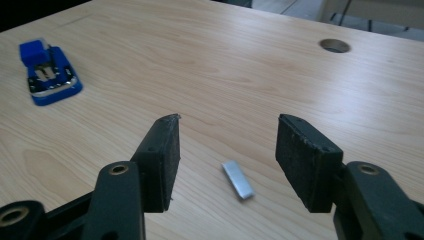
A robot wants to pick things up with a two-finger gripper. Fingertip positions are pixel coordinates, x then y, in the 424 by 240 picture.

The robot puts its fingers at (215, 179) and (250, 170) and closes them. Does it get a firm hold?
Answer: Yes

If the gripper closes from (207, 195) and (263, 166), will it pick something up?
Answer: Yes

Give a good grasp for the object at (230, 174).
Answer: [[219, 189], [253, 173]]

